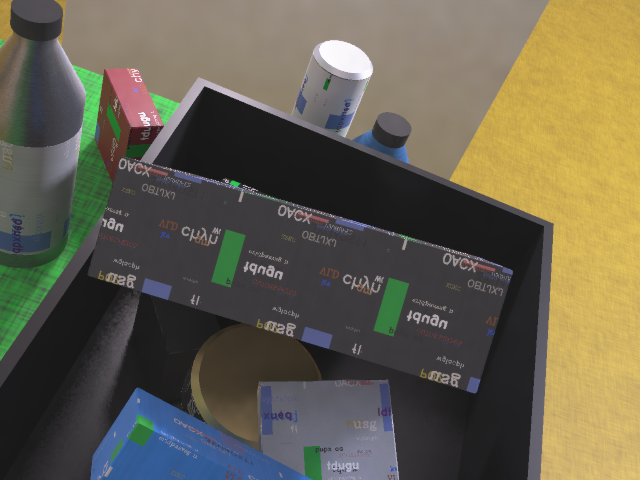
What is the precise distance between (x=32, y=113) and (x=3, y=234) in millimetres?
114

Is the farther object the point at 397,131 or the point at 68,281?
the point at 397,131

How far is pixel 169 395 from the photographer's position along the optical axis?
0.568 m

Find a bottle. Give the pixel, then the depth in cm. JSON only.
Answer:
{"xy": [37, 136], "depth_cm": 52.8}

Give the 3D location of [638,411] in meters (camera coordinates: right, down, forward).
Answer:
(0.632, 0.340, 1.639)

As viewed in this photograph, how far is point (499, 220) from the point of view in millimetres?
649

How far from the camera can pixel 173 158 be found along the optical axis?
2.062ft

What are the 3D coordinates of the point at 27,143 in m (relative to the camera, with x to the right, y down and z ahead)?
(-0.188, -0.062, 0.530)

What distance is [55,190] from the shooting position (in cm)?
57.3

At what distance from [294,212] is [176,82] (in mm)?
784

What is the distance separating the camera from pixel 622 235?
6.665 ft

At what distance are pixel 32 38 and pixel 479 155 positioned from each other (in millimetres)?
1689

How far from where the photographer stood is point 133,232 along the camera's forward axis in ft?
1.401

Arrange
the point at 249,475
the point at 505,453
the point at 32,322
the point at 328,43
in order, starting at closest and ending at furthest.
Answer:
1. the point at 249,475
2. the point at 32,322
3. the point at 505,453
4. the point at 328,43

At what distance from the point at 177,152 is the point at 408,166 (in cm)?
17.9

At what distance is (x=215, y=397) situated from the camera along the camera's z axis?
1.600 feet

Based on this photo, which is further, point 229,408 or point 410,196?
point 410,196

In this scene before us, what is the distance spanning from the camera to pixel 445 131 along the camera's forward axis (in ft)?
3.713
